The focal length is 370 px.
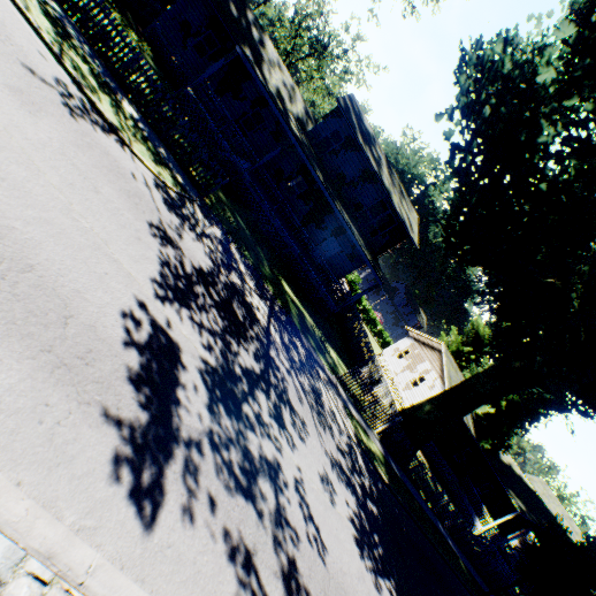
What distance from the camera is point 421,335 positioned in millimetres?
38171

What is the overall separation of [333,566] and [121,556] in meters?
5.61

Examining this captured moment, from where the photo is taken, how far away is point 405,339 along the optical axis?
40022 millimetres

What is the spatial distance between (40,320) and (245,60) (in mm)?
18404

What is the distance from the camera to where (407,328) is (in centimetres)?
4062

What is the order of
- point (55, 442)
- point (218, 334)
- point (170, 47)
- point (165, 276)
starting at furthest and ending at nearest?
1. point (170, 47)
2. point (218, 334)
3. point (165, 276)
4. point (55, 442)

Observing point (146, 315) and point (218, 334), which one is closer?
point (146, 315)

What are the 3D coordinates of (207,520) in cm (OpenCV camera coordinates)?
(-133, 335, 574)

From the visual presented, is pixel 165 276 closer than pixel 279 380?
Yes

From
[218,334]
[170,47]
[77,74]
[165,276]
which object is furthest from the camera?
[170,47]

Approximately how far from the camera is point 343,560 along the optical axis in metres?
8.73

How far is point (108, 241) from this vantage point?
24.5 feet

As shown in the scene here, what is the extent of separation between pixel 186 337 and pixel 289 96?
23.3 meters

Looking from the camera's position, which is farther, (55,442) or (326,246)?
(326,246)

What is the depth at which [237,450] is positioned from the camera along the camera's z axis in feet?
24.4

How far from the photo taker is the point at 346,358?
23806 mm

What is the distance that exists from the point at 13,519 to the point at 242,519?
3.70 metres

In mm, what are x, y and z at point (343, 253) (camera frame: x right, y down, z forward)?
(3527, -3374, 27545)

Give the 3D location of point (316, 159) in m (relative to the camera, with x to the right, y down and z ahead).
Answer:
(1.31, -9.00, 23.57)

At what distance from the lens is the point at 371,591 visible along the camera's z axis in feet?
29.8

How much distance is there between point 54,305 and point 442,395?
19.4m

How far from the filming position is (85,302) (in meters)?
6.02

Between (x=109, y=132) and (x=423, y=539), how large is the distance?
19617 millimetres
